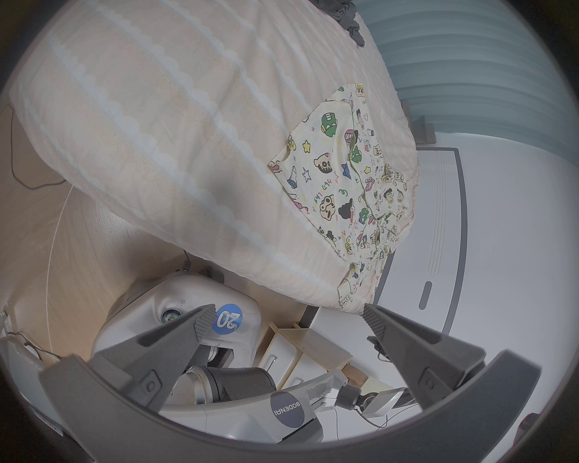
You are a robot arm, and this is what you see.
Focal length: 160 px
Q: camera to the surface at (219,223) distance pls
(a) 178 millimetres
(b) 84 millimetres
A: a
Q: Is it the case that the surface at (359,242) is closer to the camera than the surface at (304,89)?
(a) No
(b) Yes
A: a
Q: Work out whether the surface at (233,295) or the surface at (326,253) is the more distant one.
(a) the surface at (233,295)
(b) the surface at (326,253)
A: a
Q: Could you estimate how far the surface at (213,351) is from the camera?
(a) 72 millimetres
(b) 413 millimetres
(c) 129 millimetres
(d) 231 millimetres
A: b
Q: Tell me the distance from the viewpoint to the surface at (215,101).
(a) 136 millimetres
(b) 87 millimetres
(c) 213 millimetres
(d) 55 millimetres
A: a
